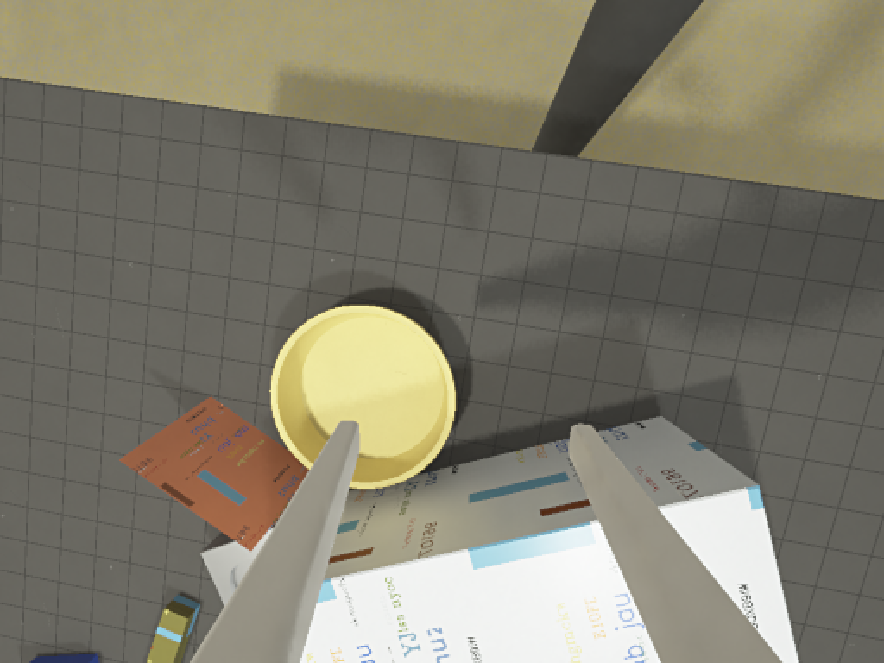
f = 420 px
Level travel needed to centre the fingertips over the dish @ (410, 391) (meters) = 0.064 metres
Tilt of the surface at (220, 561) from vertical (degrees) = 90 deg
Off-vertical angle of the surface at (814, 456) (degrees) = 90 deg
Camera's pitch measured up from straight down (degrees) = 8 deg
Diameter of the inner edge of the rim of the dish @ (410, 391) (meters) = 0.101 metres
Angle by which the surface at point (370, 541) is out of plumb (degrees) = 0 deg
